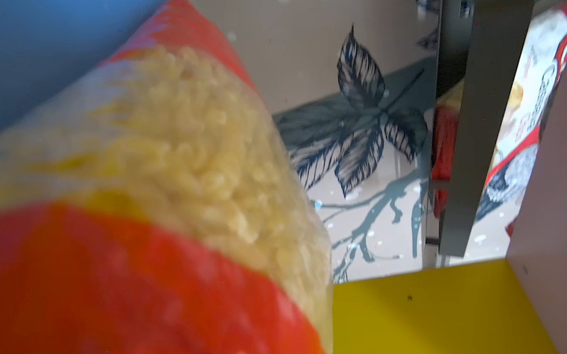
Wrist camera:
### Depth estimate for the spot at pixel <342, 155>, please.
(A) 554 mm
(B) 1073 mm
A

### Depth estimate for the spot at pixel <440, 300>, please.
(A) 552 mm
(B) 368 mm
B

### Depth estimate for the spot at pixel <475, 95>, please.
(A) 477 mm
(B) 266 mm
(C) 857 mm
B

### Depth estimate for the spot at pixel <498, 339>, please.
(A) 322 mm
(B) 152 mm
A

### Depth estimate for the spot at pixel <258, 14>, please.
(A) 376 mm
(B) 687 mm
A

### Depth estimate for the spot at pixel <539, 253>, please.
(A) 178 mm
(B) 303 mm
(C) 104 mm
B

